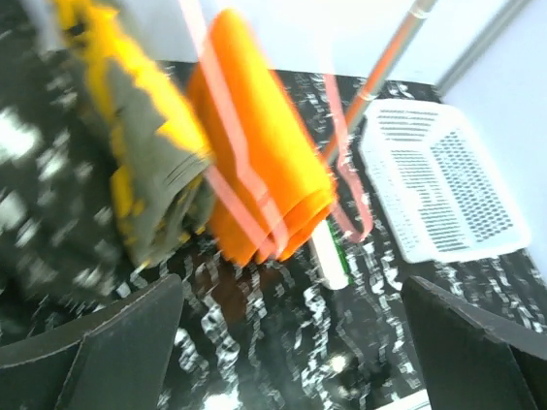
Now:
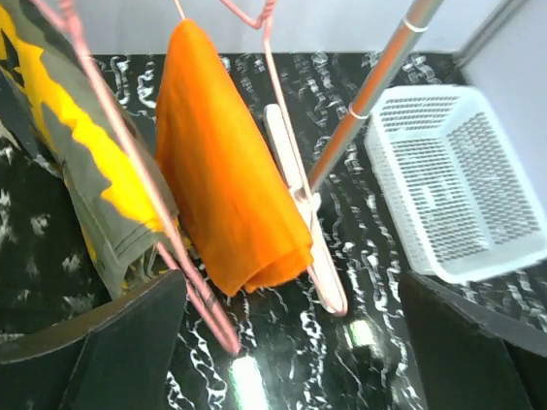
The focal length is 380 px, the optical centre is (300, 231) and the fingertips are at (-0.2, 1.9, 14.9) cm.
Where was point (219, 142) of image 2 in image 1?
[253, 105]
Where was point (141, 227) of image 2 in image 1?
[191, 156]
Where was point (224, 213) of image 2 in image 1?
[252, 169]
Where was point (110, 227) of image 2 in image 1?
[163, 158]
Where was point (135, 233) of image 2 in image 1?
[186, 161]
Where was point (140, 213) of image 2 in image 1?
[192, 144]
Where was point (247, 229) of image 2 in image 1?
[276, 178]
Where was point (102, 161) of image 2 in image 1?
[161, 101]
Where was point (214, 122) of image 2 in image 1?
[249, 89]
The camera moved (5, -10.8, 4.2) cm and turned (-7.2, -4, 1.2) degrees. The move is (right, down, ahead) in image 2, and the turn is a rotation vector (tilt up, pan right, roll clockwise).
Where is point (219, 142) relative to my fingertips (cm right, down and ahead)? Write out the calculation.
Same point in image 1: (253, 105)
Lens distortion: small
With the camera's turn undone = (253, 105) rotated by (7.2, 4, -1.2) degrees = (275, 51)
Disparity in y = 51 - 142 = -91 px
Pixels from centre = 51 - 231 = -180 px
Depth = (focal length * move down - pixels from centre * move ahead) / disparity = (380 * (-10.8) - (-180) * 4.2) / (-91) = (-4104 - (-756)) / (-91) = -3348 / (-91) = 36.8 cm
Right of the camera = (x - centre x) * depth / focal length = (219 - 300) * 36.8 / 380 = -7.8 cm
Down from the camera = (y - centre y) * depth / focal length = (142 - 231) * 36.8 / 380 = -8.6 cm
Offset = (right, down, depth) - fingertips = (-7.8, -8.6, 36.8) - (-0.2, 1.9, 14.9) = (-7.6, -10.5, 21.9) cm
Between the fingers? no
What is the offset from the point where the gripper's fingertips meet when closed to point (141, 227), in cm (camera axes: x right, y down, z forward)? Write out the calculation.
Same point in image 1: (191, 156)
Lens distortion: small
With the camera's turn undone = (191, 156) rotated by (7.2, 4, -1.2) degrees = (214, 109)
Disparity in y = 109 - 227 = -118 px
Pixels from centre = 109 - 231 = -122 px
Depth = (focal length * move down - pixels from centre * move ahead) / disparity = (380 * (-10.8) - (-122) * 4.2) / (-118) = (-4104 - (-512.4)) / (-118) = -3591.6 / (-118) = 30.4 cm
Right of the camera = (x - centre x) * depth / focal length = (141 - 300) * 30.4 / 380 = -12.7 cm
Down from the camera = (y - centre y) * depth / focal length = (227 - 231) * 30.4 / 380 = -0.3 cm
Offset = (right, down, depth) - fingertips = (-12.7, -0.3, 30.4) - (-0.2, 1.9, 14.9) = (-12.5, -2.2, 15.5) cm
Between the fingers? no
